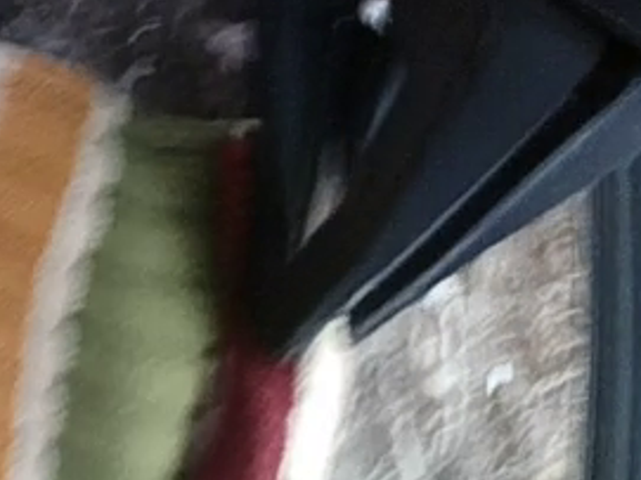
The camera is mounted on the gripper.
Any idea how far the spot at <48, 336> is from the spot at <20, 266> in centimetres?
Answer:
1.2
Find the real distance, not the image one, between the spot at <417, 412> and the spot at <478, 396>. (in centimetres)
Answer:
2.3
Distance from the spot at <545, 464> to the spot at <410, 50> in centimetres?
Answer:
15.9
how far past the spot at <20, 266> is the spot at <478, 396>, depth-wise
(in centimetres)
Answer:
8.2
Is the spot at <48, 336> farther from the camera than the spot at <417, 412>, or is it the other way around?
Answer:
spot at <417, 412>
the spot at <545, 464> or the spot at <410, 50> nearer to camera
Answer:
spot at <410, 50>
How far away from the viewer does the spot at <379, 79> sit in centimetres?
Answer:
14.5
